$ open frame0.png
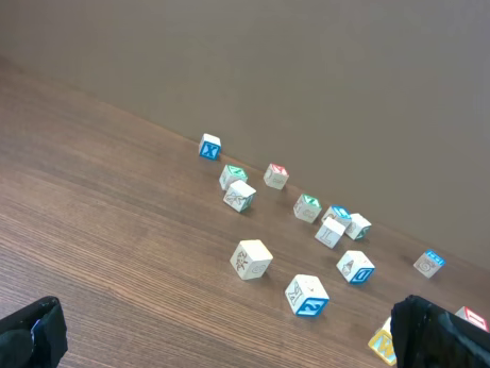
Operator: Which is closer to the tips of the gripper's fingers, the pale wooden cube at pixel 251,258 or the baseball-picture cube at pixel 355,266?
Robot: the pale wooden cube
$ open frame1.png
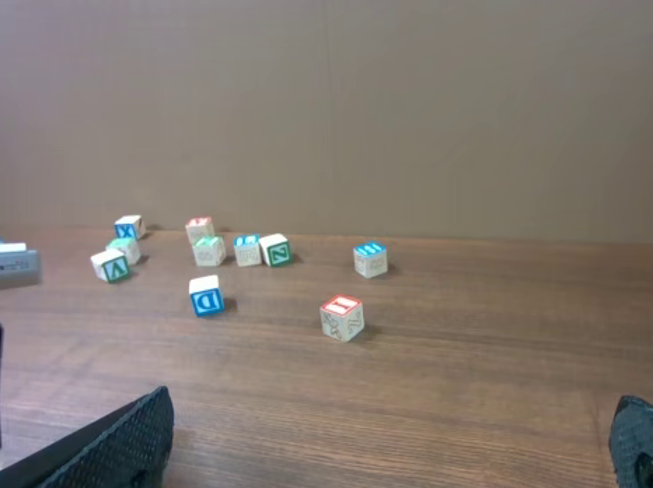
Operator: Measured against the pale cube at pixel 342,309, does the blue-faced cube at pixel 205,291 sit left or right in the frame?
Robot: left
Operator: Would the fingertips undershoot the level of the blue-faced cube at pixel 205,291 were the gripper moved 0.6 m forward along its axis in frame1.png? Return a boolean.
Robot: false
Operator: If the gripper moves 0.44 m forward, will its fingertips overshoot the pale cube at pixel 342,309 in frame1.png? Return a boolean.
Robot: true
